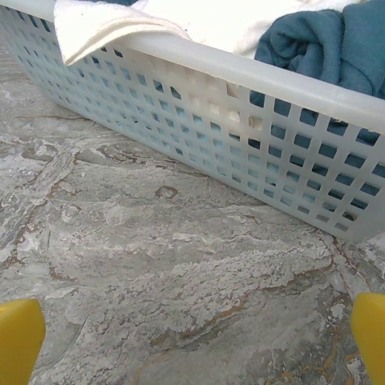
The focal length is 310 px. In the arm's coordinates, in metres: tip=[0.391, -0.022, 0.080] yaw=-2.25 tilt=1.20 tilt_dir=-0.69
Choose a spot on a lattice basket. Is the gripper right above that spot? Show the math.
Lattice basket: pixel (177, 119)
Where the gripper would land: (197, 368)
Offset right in the image ≈ -0.008 m
Offset up in the image ≈ 0.105 m
Image right, in the arm's axes = (cos(yaw), sin(yaw)) = (cos(-2.25), sin(-2.25)) = (-0.628, -0.778)
Image up, in the arm's axes = (-sin(yaw), cos(yaw)) = (0.778, -0.628)
Move = offset right * image right + offset up * image up = -0.008 * (-0.628, -0.778) + 0.105 * (0.778, -0.628) = (0.087, -0.060) m
New position = tip + move = (0.391, -0.022) + (0.087, -0.060) = (0.478, -0.082) m
Distance to move = sqrt(0.087^2 + (-0.060)^2) = 0.106 m
Lined up (within 0.02 m)? 0.106 >= 0.02, so no
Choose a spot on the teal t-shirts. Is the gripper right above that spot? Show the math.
Teal t-shirts: pixel (353, 48)
Where the gripper would land: (197, 368)
Offset right in the image ≈ 0.065 m
Offset up in the image ≈ 0.088 m
Image right, in the arm's axes = (cos(yaw), sin(yaw)) = (cos(-2.25), sin(-2.25)) = (-0.628, -0.778)
Image up, in the arm's axes = (-sin(yaw), cos(yaw)) = (0.778, -0.628)
Move = offset right * image right + offset up * image up = 0.065 * (-0.628, -0.778) + 0.088 * (0.778, -0.628) = (0.028, -0.106) m
New position = tip + move = (0.391, -0.022) + (0.028, -0.106) = (0.419, -0.128) m
Distance to move = sqrt(0.028^2 + (-0.106)^2) = 0.110 m
Lined up (within 0.02 m)? 0.110 >= 0.02, so no
